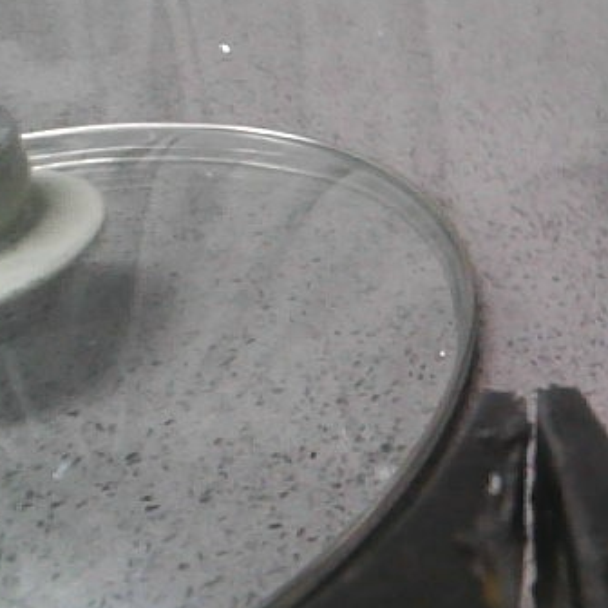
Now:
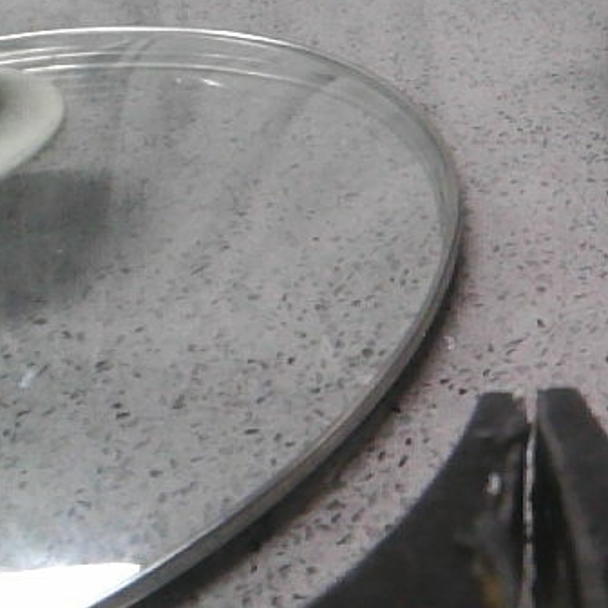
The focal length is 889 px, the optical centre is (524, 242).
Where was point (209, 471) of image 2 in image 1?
[234, 565]
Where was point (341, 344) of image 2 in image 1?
[360, 439]
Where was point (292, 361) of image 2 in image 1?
[314, 455]
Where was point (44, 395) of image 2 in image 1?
[77, 487]
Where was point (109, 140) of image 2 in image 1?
[139, 232]
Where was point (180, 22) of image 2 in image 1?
[206, 117]
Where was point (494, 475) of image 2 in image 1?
on the gripper
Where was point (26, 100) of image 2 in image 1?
[69, 202]
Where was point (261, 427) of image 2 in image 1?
[284, 522]
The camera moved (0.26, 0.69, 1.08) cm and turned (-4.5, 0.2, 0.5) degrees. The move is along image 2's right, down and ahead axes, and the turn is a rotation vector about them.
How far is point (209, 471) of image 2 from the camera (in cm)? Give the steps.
In image 1: (234, 565)
Lens distortion: small
With the camera's turn undone = (234, 565) rotated by (4.5, -0.2, -0.5) degrees = (240, 491)
Disparity in x = 240 − 209 = 31 px
Pixels from centre = 240 − 524 = -284 px
Depth = (focal length × move right − pixels from centre × move ahead) ÷ disparity = (889 × 0.26 − (-284) × 1.08) ÷ 31 = (231.14 − (-306.72)) ÷ 31 = 537.86 ÷ 31 = 17.4 cm
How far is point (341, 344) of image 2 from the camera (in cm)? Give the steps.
In image 1: (360, 439)
Lens distortion: small
With the camera's turn undone = (360, 439) rotated by (4.5, -0.2, -0.5) degrees = (361, 368)
Disparity in y = 368 − 344 = 24 px
Pixels from centre = 368 − 242 = 126 px
Depth = (focal length × move down − pixels from centre × move ahead) ÷ disparity = (889 × 0.69 − 126 × 1.08) ÷ 24 = (613.41 − 136.08) ÷ 24 = 477.33 ÷ 24 = 19.9 cm
